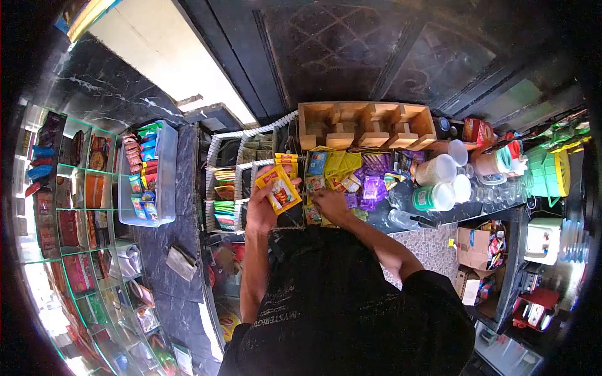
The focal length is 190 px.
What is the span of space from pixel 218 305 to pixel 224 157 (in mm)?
878

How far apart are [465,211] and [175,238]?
116.0 cm

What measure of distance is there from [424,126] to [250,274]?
70.5cm

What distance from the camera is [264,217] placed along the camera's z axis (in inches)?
17.24

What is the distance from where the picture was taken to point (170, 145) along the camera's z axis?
499 millimetres

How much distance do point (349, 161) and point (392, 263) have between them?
0.34 m

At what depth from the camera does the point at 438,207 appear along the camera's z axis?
0.50 metres

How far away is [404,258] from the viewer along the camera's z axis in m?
0.40

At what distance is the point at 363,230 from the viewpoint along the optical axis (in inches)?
19.12

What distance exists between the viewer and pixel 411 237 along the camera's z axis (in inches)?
52.65

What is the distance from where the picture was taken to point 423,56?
434mm

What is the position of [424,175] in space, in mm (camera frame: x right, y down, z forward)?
(440, -42, 595)

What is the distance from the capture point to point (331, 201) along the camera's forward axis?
1.847 ft

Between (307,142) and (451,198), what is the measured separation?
513mm

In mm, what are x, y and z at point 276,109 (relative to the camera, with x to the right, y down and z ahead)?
(-88, -258, 600)

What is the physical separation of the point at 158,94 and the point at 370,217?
78.4cm

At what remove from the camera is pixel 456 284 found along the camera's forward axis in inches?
49.56

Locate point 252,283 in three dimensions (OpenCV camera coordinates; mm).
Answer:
(-121, 231, 406)
